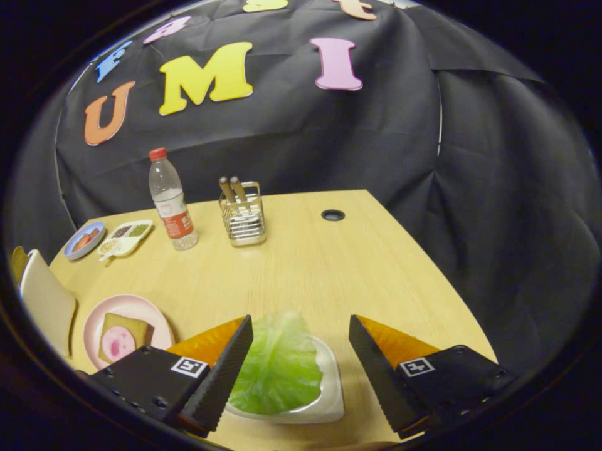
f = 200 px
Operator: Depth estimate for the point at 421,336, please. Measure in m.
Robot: About 0.189 m
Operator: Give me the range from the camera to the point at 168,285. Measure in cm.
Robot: About 28.1 cm
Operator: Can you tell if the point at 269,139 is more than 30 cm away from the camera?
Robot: Yes
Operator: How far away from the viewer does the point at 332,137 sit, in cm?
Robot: About 63.0 cm
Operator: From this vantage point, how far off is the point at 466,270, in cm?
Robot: About 49.9 cm
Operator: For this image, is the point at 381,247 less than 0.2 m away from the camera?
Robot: No
